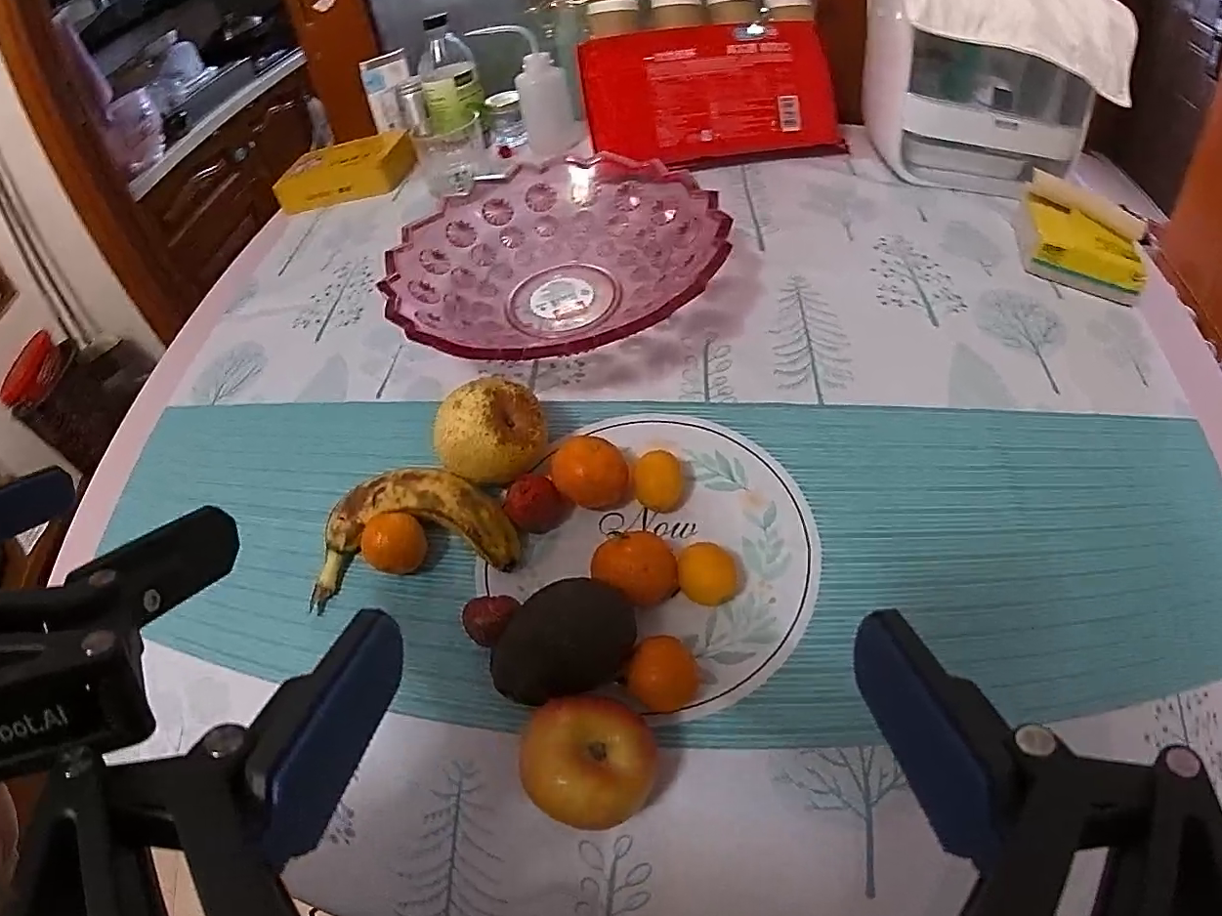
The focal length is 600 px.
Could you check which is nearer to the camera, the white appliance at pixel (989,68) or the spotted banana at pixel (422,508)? The spotted banana.
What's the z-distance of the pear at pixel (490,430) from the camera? 34.0 centimetres.
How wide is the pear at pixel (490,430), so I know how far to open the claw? 7.1 centimetres.
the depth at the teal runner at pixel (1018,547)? 32.0 centimetres.
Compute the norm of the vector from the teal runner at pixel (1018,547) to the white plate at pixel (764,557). 17.2 centimetres.
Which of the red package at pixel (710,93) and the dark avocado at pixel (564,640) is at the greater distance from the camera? The red package.
